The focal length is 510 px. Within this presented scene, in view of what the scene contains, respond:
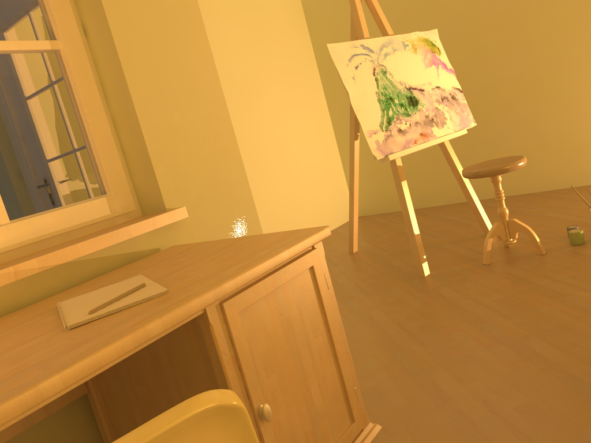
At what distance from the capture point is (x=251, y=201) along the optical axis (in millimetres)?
2203

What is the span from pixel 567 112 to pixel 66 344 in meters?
4.22

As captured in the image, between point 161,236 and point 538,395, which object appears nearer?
point 538,395

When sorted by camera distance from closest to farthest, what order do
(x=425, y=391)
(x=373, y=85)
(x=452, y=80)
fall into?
(x=425, y=391), (x=373, y=85), (x=452, y=80)

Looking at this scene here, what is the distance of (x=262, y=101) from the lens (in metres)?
4.51

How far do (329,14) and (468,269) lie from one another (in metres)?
3.19

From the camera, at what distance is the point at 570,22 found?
12.8 feet

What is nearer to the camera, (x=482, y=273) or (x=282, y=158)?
(x=482, y=273)

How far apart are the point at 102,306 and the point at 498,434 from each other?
116 centimetres

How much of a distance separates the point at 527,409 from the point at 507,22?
11.6 feet

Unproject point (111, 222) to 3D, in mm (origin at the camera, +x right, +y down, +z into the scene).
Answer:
(-660, 5, 1831)

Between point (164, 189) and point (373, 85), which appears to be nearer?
point (164, 189)

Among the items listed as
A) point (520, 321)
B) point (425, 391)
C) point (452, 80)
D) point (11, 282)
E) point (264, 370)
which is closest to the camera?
point (264, 370)

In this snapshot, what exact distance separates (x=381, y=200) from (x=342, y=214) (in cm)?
43

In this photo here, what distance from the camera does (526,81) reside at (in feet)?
13.7

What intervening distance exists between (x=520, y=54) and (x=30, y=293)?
4052 mm

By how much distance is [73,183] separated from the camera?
5.72ft

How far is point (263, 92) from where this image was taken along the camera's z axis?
4.54 m

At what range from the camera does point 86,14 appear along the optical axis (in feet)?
5.90

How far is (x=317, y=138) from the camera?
5.12 metres

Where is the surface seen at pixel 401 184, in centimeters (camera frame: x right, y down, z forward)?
(63, -22, 306)

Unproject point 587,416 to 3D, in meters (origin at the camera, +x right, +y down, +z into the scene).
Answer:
(0.83, 0.56, 1.46)

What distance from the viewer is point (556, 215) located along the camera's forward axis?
3532 millimetres
